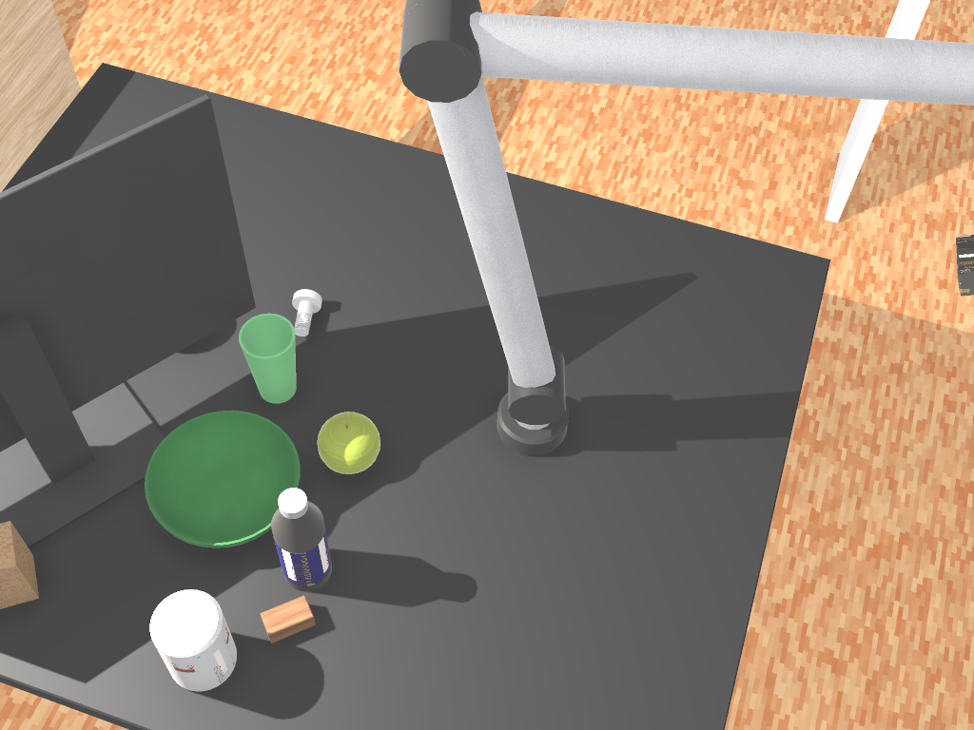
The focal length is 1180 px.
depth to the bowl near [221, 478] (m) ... 1.4
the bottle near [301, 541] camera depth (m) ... 1.3
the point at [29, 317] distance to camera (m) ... 1.2
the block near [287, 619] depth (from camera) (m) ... 1.3
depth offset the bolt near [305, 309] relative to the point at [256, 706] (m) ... 0.3
